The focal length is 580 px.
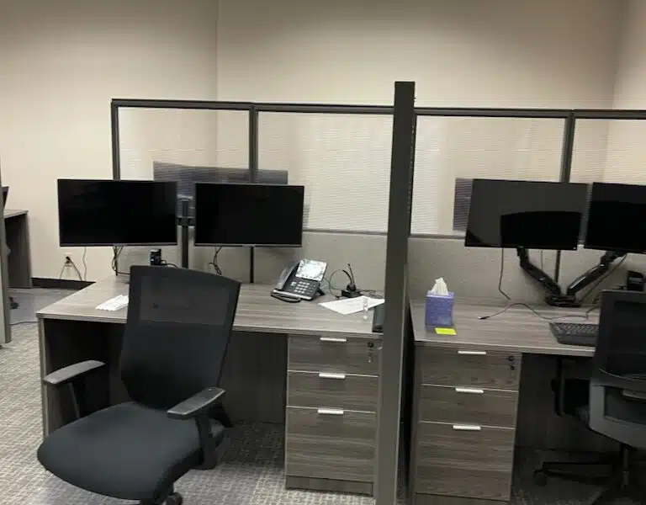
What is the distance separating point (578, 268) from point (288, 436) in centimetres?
161

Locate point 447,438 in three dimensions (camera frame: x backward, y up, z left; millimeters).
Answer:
(-2305, -745, -496)

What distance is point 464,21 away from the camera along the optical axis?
4.86 meters

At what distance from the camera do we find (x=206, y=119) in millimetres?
4398

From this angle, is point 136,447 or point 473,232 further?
point 473,232

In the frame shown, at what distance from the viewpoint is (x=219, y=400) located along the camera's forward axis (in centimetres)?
189

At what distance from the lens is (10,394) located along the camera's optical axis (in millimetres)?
3281

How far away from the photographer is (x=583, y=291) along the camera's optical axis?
2846 millimetres

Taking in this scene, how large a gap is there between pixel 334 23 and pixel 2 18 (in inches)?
120

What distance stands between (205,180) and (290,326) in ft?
3.54

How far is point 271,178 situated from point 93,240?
93 centimetres

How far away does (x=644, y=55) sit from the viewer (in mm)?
4160

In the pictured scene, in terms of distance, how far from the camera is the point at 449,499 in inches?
92.9

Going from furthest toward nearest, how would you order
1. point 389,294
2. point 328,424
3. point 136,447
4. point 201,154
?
point 201,154 → point 328,424 → point 136,447 → point 389,294

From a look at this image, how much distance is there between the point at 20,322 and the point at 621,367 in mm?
4159

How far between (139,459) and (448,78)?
418cm

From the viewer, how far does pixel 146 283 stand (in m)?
2.18

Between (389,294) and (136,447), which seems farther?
(136,447)

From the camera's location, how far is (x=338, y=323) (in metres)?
2.41

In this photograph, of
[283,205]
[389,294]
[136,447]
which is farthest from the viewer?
[283,205]

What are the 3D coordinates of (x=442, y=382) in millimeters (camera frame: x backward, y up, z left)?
(-2277, -513, -473)

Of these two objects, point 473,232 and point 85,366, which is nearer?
point 85,366

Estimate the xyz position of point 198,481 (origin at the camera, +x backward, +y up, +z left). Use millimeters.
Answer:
(-2516, -996, 545)
